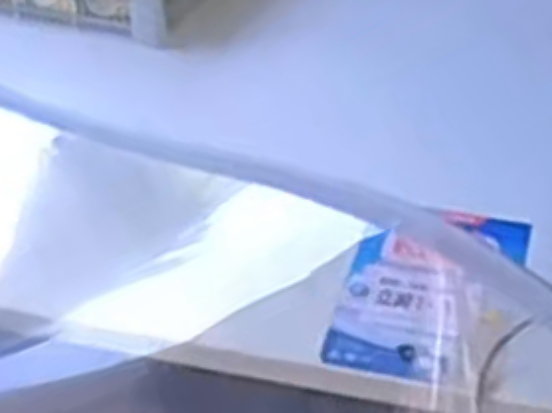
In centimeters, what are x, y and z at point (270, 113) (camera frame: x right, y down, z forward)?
(-0.7, -10.4, 133.4)

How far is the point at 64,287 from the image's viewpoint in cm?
115.8

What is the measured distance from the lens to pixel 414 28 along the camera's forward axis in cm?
132.7

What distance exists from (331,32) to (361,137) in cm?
19.1

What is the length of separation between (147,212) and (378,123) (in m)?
0.260

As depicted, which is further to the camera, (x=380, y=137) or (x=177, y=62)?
(x=177, y=62)

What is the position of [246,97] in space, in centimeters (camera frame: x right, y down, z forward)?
(-3.4, -12.4, 136.1)

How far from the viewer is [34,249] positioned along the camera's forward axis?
1.149 metres

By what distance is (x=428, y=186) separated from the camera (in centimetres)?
116.2

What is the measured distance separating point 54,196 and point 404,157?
0.347 m

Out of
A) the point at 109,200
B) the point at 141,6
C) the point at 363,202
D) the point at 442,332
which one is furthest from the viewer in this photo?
the point at 141,6

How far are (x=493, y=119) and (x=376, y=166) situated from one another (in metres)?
0.128

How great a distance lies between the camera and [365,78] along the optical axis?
4.286 feet

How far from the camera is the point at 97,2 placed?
53.35 inches

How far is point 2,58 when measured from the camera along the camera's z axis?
145.2 cm

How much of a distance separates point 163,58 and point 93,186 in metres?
0.239

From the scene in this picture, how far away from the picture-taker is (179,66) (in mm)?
1359

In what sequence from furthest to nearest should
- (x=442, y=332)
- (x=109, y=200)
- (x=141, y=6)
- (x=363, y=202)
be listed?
(x=141, y=6)
(x=109, y=200)
(x=442, y=332)
(x=363, y=202)

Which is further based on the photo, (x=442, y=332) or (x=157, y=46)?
(x=157, y=46)

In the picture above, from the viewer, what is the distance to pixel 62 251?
1157mm

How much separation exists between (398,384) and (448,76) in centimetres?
43.1

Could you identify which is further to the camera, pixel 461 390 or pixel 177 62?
pixel 177 62

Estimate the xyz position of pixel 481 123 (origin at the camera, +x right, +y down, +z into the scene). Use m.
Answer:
(0.199, -0.081, 1.164)
